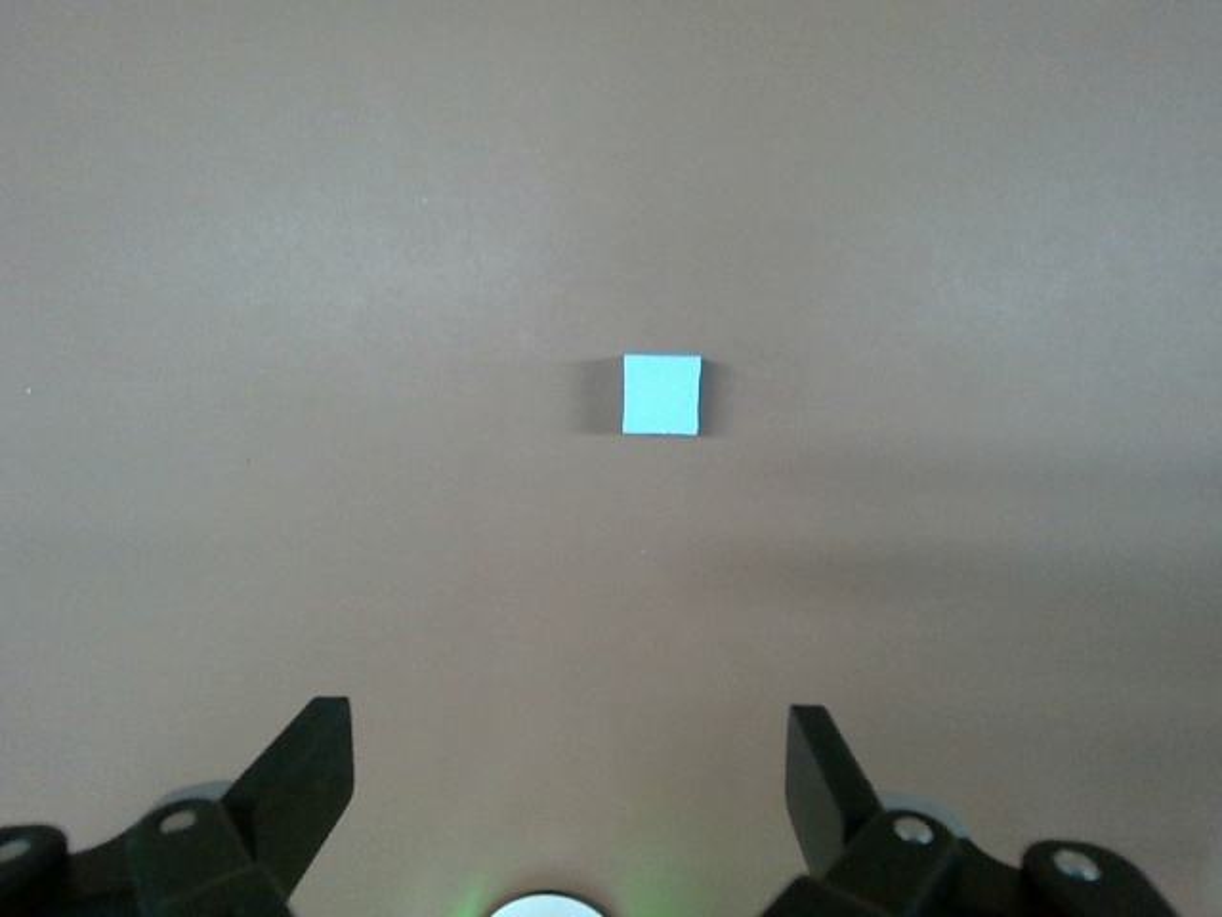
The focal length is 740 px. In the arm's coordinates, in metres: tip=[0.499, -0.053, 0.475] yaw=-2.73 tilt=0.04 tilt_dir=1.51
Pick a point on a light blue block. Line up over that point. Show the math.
Light blue block: at (659, 381)
Going straight down, the gripper lands at: (615, 469)
Offset right in the picture ≈ 0.037 m
Offset up in the picture ≈ 0.075 m
Picture right, in the arm's axes = (cos(yaw), sin(yaw)) = (cos(-2.73), sin(-2.73)) = (-0.916, -0.400)
Picture up, in the arm's axes = (-sin(yaw), cos(yaw)) = (0.400, -0.916)
Move = offset right × picture right + offset up × picture up = 0.037 × (-0.916, -0.400) + 0.075 × (0.400, -0.916) = (-0.004, -0.083) m
New position = tip + move = (0.499, -0.053) + (-0.004, -0.083) = (0.495, -0.136) m
Distance to move = √((-0.004)² + (-0.083)²) = 0.083 m
Already lined up (within 0.02 m)? 0.083 ≥ 0.02, so no
